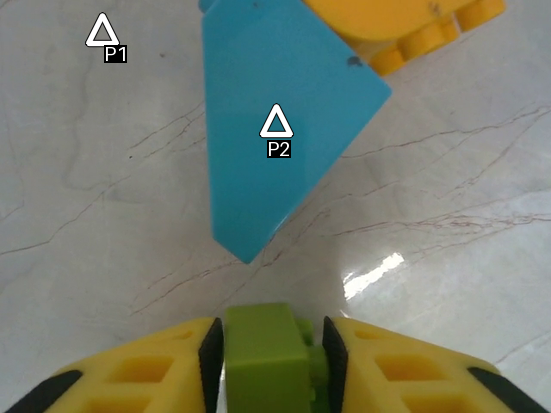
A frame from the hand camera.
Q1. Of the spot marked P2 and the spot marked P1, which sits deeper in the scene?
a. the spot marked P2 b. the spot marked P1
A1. b

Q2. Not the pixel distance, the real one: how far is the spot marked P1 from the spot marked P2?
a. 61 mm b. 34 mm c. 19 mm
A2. a

